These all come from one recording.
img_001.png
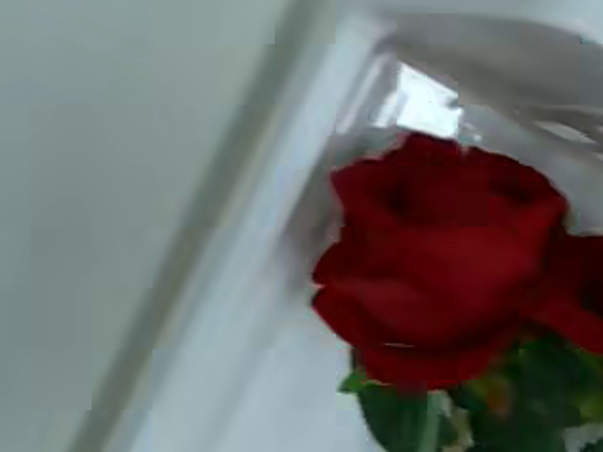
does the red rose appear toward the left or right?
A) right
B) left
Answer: A
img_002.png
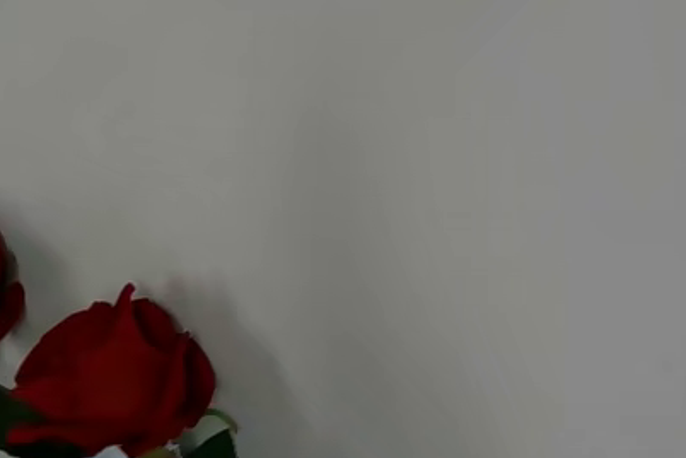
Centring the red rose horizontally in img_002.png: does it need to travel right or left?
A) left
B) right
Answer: B
